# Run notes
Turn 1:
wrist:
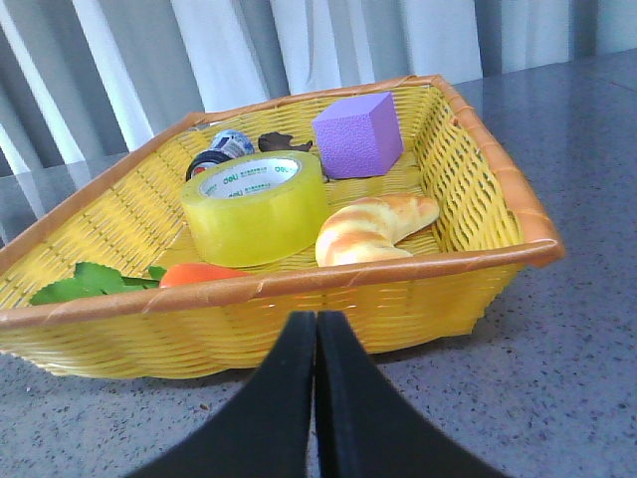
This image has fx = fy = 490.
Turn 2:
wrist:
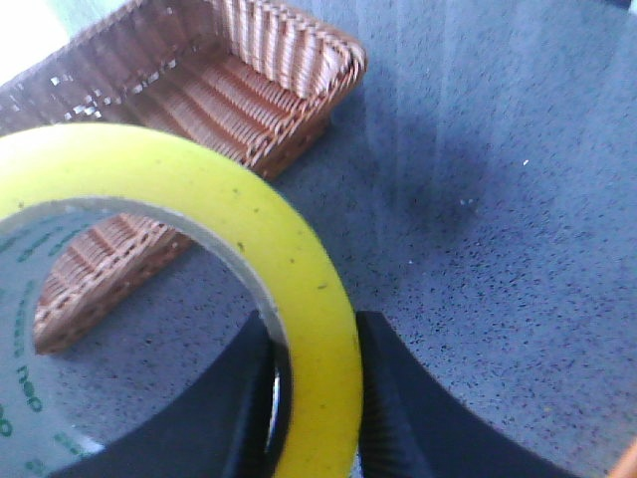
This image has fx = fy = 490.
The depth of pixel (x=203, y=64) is 47.4 cm.
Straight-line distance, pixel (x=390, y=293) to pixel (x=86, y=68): 34.1 cm.
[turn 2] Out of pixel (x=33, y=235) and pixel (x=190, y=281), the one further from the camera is pixel (x=190, y=281).
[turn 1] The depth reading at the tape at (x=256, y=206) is 33.8 cm.
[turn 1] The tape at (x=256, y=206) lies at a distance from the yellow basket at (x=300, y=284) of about 15.5 cm.
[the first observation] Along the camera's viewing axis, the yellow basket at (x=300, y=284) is 19.2 cm out.
